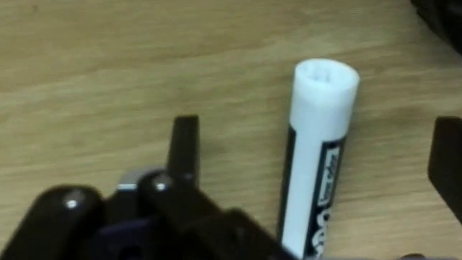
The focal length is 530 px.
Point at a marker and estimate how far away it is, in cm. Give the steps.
Location: (326, 81)
Endpoints: (285, 156), (340, 162)
Apparent span = sqrt((340 - 285)^2 + (162 - 156)^2) = 55 px
Actual span: about 1.6 cm
Depth = focal length * actual span / apparent span = 530 * 1.6 / 55 = 15.4 cm
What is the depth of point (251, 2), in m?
0.149
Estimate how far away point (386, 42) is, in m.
0.158
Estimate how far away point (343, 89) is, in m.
0.148
